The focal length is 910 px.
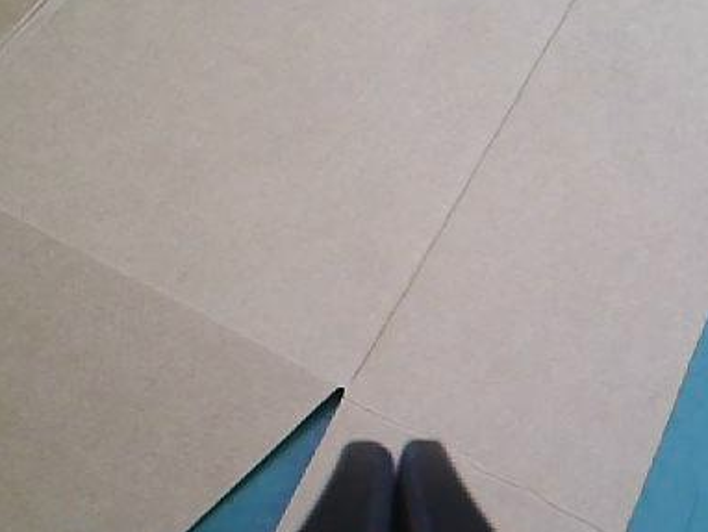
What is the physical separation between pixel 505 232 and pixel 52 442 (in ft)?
0.562

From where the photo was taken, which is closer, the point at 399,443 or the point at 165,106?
the point at 399,443

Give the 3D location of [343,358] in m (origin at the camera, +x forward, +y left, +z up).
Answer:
(0.313, 0.003, -0.032)

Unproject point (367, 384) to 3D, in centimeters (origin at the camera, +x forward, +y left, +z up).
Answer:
(30.9, -0.5, -4.0)

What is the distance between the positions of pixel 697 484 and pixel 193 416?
0.545 ft

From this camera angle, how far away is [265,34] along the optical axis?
0.376m

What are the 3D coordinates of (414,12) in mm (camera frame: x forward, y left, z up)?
(384, -25, 106)

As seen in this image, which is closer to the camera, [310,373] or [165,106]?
[310,373]

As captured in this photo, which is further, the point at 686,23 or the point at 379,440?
the point at 686,23

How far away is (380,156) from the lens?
0.351 metres

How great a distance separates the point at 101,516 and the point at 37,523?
1.9 cm

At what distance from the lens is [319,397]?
0.306m

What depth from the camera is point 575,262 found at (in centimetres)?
33.2

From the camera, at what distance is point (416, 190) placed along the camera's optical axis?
0.344 metres

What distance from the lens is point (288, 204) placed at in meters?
0.340

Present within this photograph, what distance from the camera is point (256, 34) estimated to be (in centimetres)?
37.6

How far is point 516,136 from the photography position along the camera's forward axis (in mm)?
357

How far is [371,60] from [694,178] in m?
0.135

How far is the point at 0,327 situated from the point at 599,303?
0.207m

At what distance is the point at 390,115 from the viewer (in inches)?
14.14

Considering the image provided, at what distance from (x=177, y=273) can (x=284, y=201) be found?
0.048m
